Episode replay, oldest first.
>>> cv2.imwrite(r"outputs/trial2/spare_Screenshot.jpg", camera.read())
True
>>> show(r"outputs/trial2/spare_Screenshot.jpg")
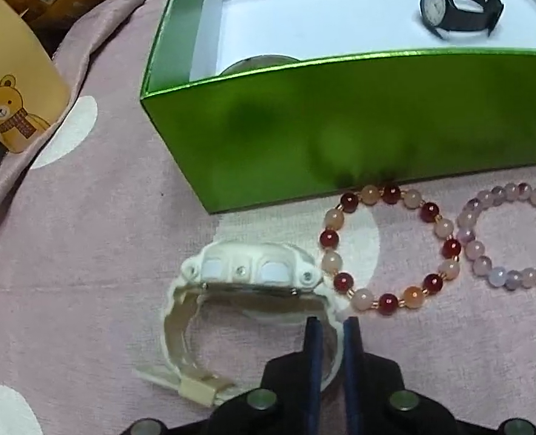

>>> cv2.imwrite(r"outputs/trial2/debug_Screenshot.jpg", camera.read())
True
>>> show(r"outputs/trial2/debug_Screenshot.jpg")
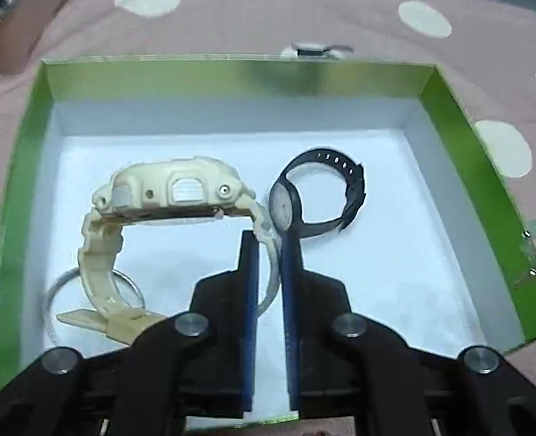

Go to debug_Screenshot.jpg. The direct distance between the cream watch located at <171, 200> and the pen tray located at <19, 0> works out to 28.4 cm.
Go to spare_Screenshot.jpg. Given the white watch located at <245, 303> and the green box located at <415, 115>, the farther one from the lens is the white watch.
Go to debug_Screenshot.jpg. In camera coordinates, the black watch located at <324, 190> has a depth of 30.1 cm.
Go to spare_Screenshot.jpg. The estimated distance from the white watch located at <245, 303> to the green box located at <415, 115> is 9.8 cm.
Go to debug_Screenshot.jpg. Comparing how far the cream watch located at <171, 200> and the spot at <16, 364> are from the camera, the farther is the spot at <16, 364>.
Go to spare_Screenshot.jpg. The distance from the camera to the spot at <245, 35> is 23.8 cm.
